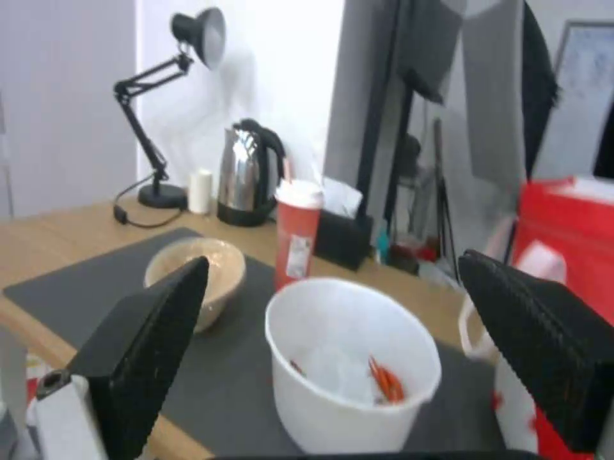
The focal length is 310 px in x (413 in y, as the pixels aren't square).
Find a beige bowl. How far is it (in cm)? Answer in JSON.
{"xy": [227, 260], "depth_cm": 61.9}
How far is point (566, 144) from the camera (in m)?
2.267
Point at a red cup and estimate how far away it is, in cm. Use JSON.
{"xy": [299, 197], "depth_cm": 52.5}
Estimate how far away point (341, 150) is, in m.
1.010
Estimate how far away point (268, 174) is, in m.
0.979
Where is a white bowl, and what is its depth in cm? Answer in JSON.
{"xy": [344, 320], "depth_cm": 52.5}
